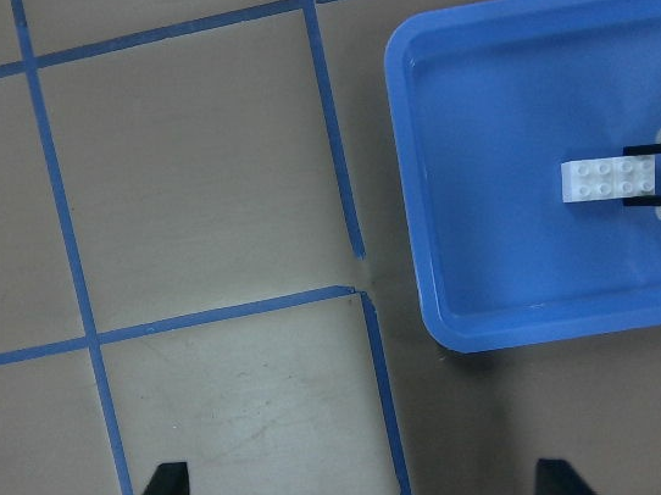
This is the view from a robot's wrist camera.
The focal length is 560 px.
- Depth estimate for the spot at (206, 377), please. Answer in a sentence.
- In this image, the depth of the spot at (206, 377) is roughly 0.483m.
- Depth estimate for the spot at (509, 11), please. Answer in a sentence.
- In this image, the depth of the spot at (509, 11) is roughly 0.430m.
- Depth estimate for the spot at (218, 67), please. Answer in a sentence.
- In this image, the depth of the spot at (218, 67) is roughly 0.471m.
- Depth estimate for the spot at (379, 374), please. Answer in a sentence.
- In this image, the depth of the spot at (379, 374) is roughly 0.479m.
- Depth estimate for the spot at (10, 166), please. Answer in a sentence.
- In this image, the depth of the spot at (10, 166) is roughly 0.479m.
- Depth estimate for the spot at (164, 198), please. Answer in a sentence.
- In this image, the depth of the spot at (164, 198) is roughly 0.477m.
